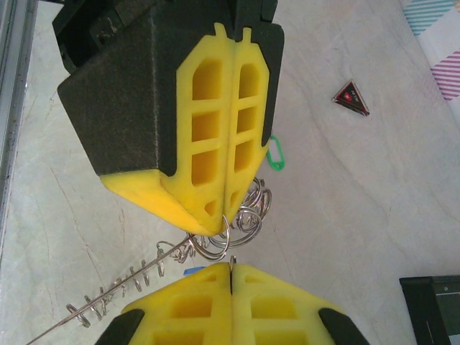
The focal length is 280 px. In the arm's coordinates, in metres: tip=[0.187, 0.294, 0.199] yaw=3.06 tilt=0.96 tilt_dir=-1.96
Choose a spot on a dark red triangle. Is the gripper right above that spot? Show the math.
Dark red triangle: pixel (348, 97)
Going straight down, the gripper lands at: (148, 295)
Gap right in the image ≈ 0.275 m
Gap up in the image ≈ 0.289 m
Image right, in the arm's axes = (cos(yaw), sin(yaw)) = (cos(3.06), sin(3.06)) = (-0.997, 0.082)
Image up, in the arm's axes = (-sin(yaw), cos(yaw)) = (-0.082, -0.997)
Move = gap right × image right + gap up × image up = 0.275 × (-0.997, 0.082) + 0.289 × (-0.082, -0.997) = (-0.298, -0.266) m
Target = tip + move = (0.187, 0.294) + (-0.298, -0.266) = (-0.111, 0.028) m
Length of the move = √((-0.298)² + (-0.266)²) = 0.399 m
Lined up (within 0.02 m)? 0.399 ≥ 0.02, so no
